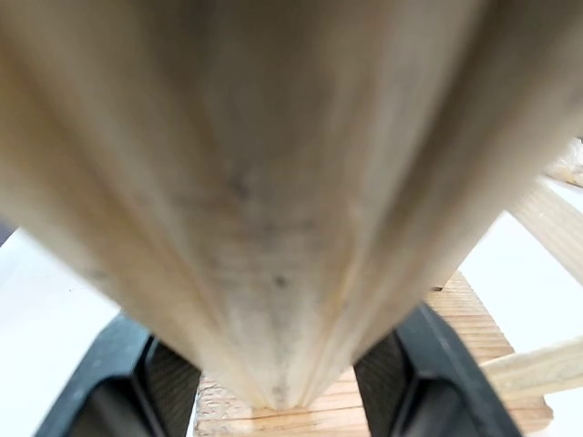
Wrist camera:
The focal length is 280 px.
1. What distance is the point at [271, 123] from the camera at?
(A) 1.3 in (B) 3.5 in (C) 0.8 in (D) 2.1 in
A
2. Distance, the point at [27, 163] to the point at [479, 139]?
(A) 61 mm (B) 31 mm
A
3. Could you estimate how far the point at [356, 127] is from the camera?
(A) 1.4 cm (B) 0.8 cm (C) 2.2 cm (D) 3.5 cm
D
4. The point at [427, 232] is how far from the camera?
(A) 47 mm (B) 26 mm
A
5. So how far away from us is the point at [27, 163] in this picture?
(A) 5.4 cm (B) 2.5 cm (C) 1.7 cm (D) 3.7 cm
D
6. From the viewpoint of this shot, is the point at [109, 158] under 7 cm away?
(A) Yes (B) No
A
